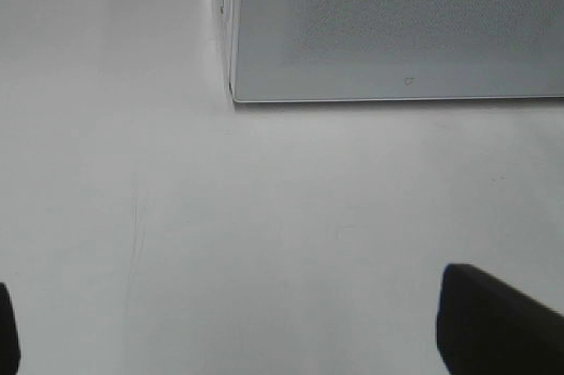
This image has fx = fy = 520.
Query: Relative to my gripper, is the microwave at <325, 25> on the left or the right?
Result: right
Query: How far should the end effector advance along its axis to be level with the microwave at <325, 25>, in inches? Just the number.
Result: 15.1
